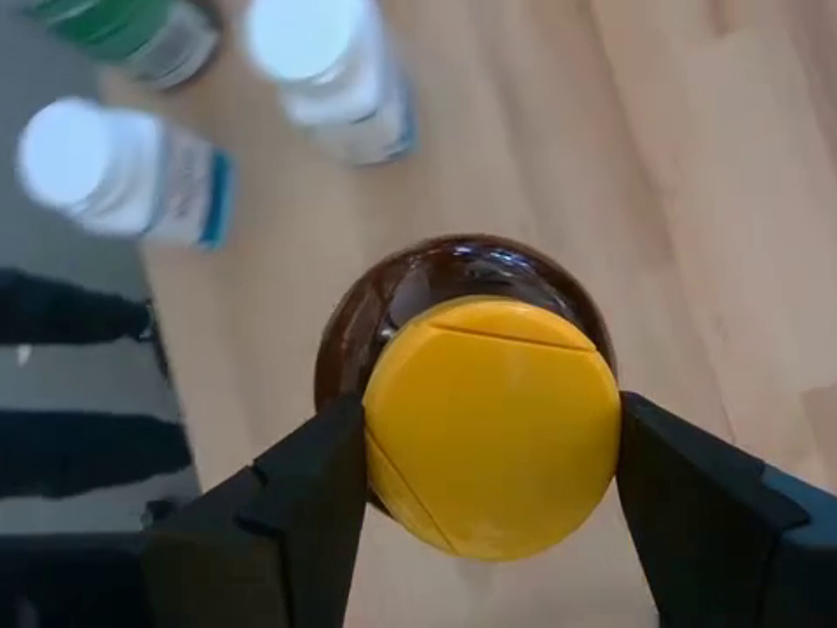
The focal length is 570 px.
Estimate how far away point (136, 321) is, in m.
1.207
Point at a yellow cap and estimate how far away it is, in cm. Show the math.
Location: (490, 393)
Edge pixels: (491, 297), (491, 559)
Apparent size = 559 - 297 = 262 px
True size ~ 4.6 cm
Depth = focal length * true size / apparent size = 570 * 4.6 / 262 = 10.0 cm
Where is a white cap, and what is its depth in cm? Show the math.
Location: (300, 32)
Edge pixels: (244, 41), (353, 41)
Apparent size = 353 - 244 = 109 px
True size ~ 3.6 cm
Depth = focal length * true size / apparent size = 570 * 3.6 / 109 = 18.8 cm
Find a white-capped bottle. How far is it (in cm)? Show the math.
Location: (115, 166)
Edge pixels: (112, 234), (138, 111)
Apparent size = sqrt((138 - 112)**2 + (234 - 111)**2) = 126 px
True size ~ 5.0 cm
Depth = focal length * true size / apparent size = 570 * 5.0 / 126 = 22.6 cm
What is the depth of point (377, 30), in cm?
20.3
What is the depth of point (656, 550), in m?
0.085
